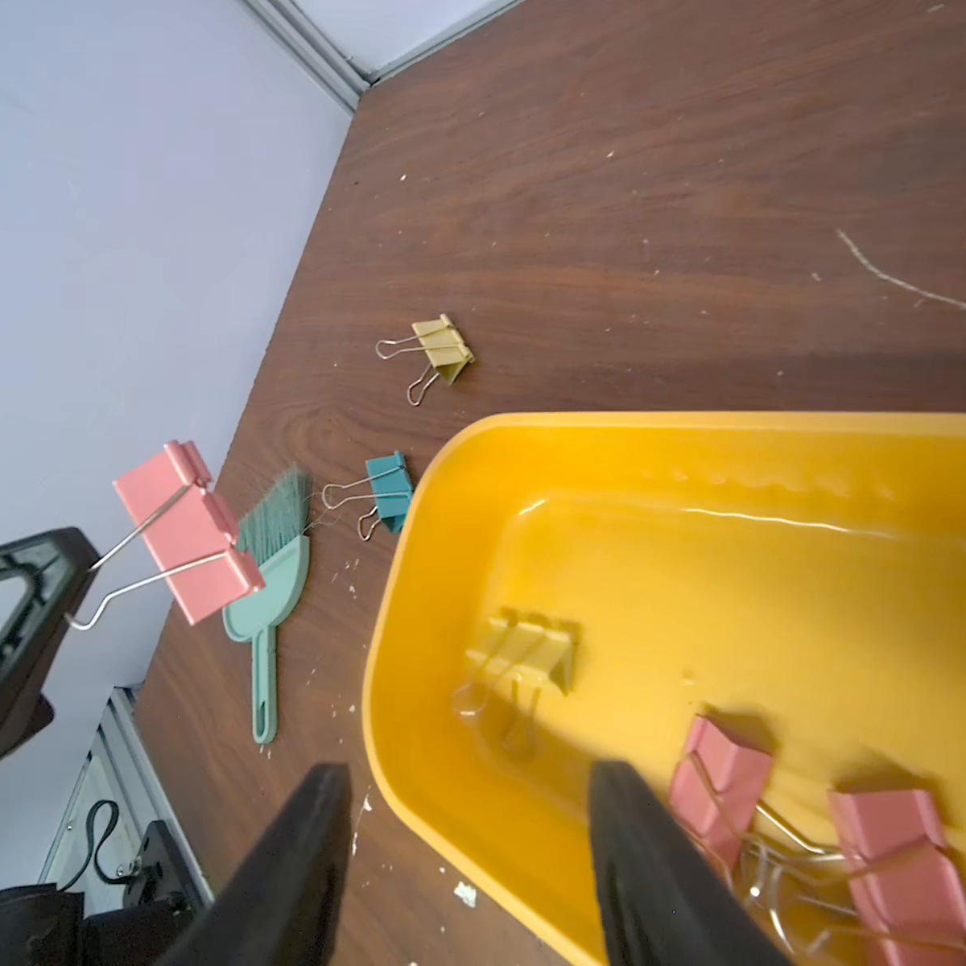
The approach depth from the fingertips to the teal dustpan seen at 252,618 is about 30.1 centimetres.
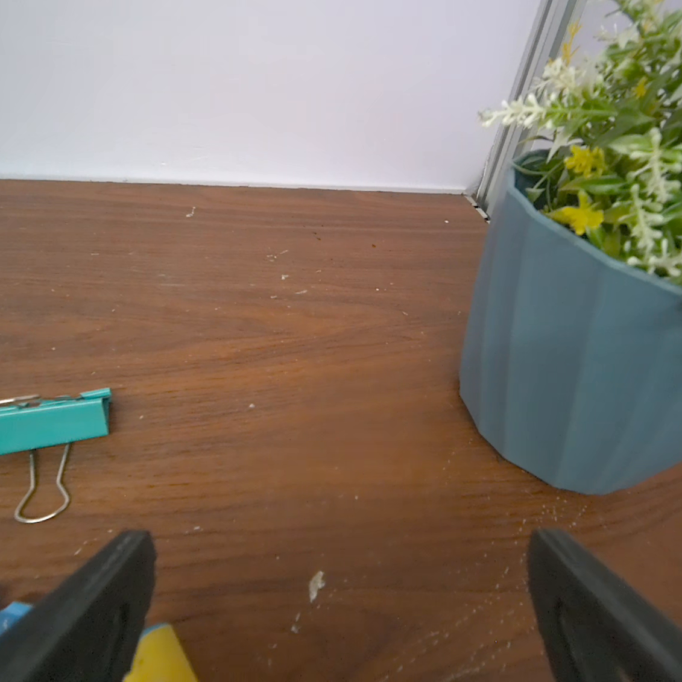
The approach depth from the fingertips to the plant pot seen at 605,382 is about 7.0 centimetres.
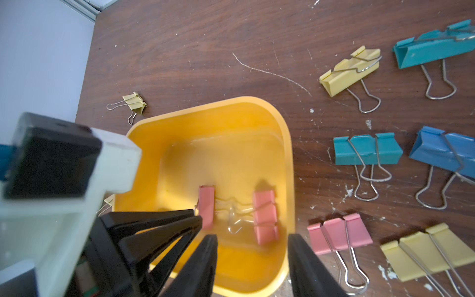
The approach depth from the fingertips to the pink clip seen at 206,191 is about 11.8 centimetres.
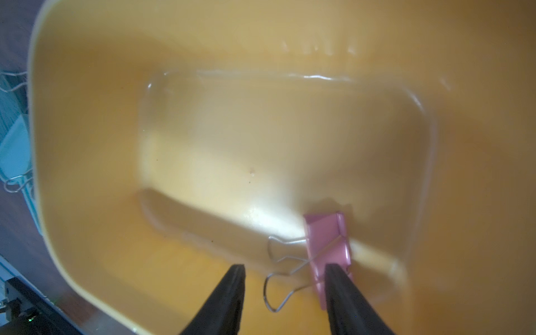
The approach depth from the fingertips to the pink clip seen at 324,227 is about 3.1 centimetres.
